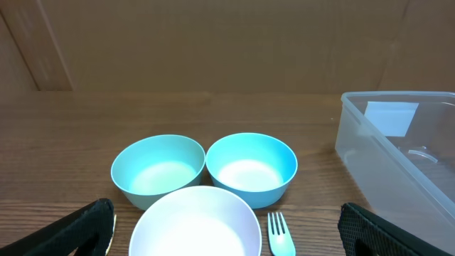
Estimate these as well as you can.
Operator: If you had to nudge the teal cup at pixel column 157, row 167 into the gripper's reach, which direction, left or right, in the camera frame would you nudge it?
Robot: right
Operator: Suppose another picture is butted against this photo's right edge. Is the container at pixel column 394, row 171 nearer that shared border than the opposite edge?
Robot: yes
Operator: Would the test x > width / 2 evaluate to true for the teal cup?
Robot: no
